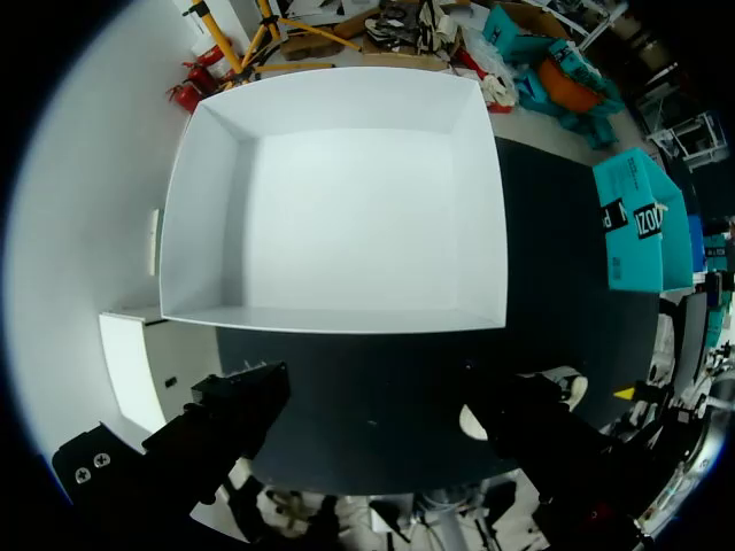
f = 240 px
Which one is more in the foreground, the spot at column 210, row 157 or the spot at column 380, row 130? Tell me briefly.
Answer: The spot at column 210, row 157, I think.
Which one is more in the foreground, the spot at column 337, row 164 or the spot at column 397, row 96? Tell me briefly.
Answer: The spot at column 397, row 96, I think.
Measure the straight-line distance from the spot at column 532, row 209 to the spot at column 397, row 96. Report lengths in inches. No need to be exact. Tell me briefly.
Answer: They're about 11 in apart.
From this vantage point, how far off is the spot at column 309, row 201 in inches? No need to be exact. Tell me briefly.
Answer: Around 13 in.
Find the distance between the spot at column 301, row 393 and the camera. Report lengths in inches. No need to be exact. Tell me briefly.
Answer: 14 in, roughly.
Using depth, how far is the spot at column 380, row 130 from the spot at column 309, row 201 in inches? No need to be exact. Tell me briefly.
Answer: About 6 in apart.
